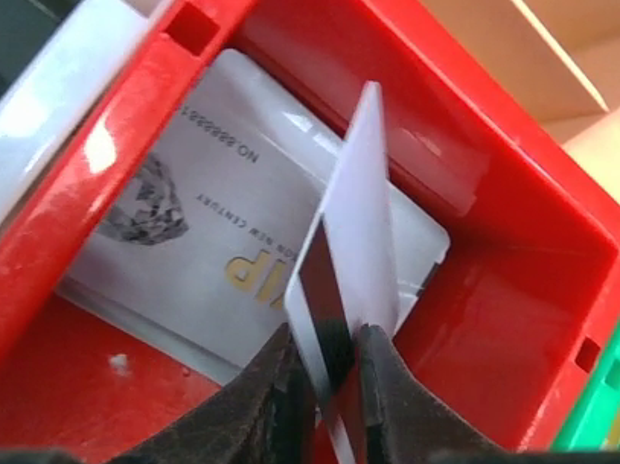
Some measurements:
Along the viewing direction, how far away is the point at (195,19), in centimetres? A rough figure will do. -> 11 centimetres
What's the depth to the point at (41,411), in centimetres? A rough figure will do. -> 18 centimetres
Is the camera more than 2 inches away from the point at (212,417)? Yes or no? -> Yes
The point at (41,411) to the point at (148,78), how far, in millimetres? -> 108 millimetres
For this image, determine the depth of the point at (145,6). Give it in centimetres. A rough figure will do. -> 11 centimetres
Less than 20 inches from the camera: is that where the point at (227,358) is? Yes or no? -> Yes
